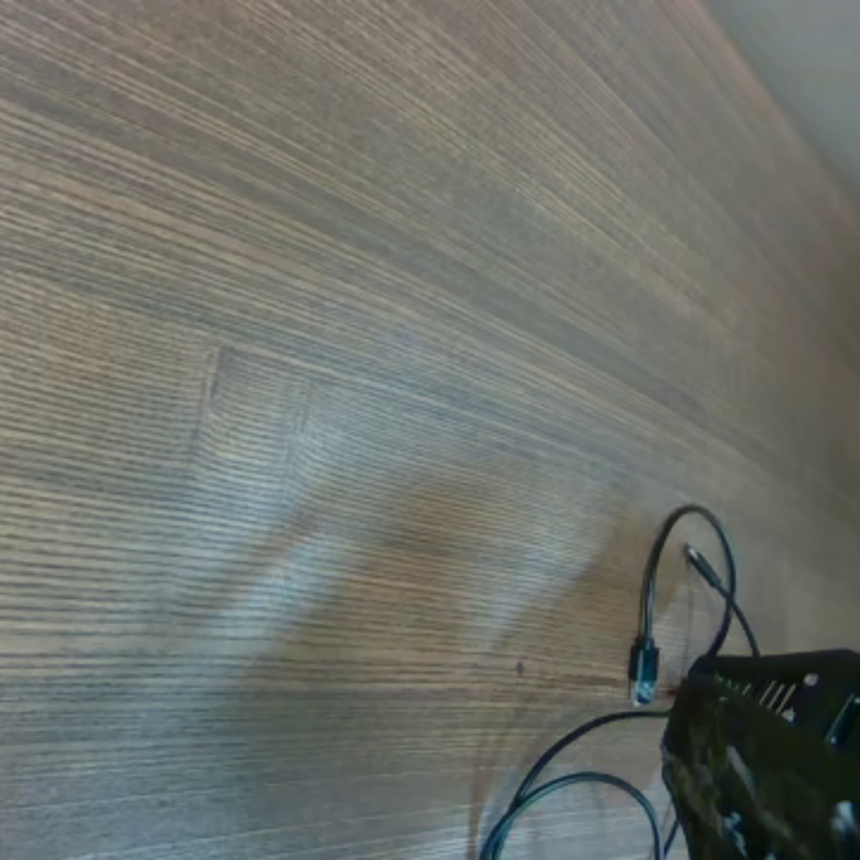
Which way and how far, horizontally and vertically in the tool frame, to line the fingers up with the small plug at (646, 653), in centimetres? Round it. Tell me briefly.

The gripper should go 17 cm right and 21 cm down.

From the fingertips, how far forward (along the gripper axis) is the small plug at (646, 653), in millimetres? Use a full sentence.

The forward offset of the small plug at (646, 653) from the gripper's fingertips along the gripper's axis is 243 mm.

